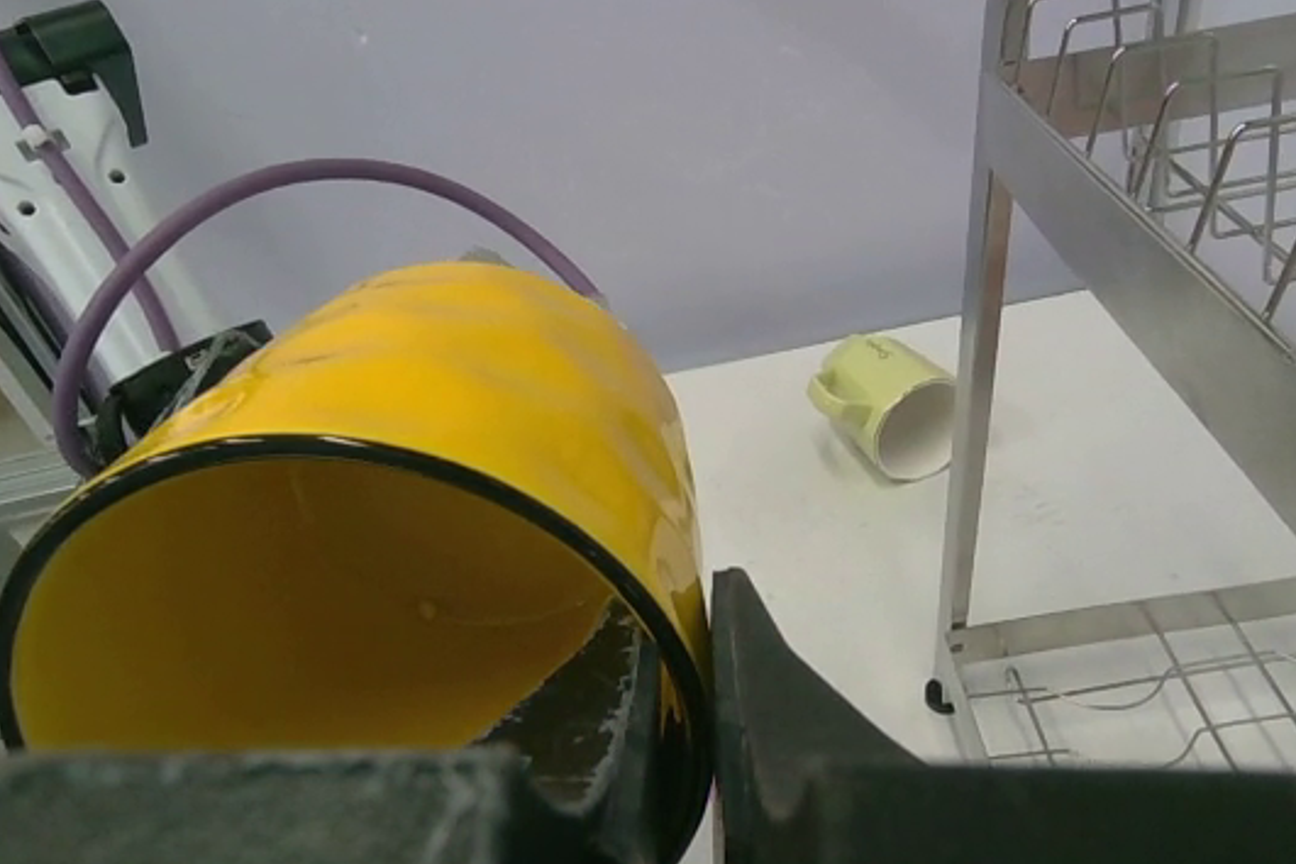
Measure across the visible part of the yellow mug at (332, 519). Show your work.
Real size ≈ 7.1 cm
Opposite edges: (96, 475), (702, 589)
Size in the image = √((702 - 96)² + (589 - 475)²) = 617 px
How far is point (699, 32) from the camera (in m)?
0.761
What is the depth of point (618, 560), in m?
0.106
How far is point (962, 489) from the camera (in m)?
0.439
